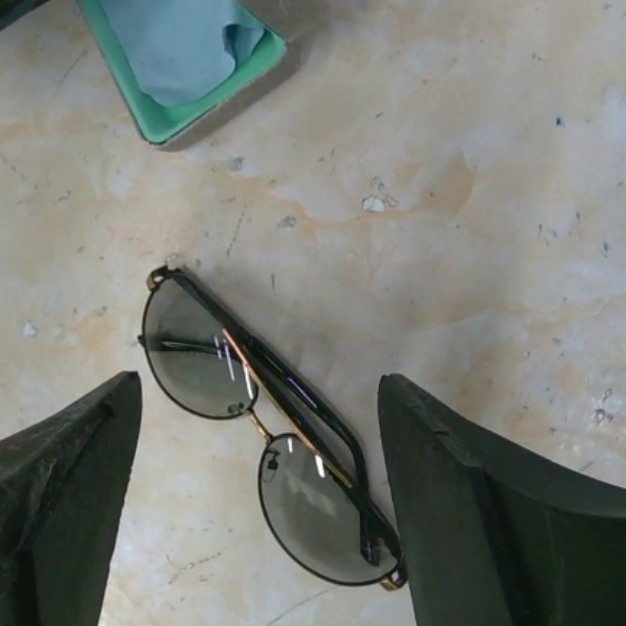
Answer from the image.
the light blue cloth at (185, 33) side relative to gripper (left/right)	Left
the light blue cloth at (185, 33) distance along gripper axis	14 cm
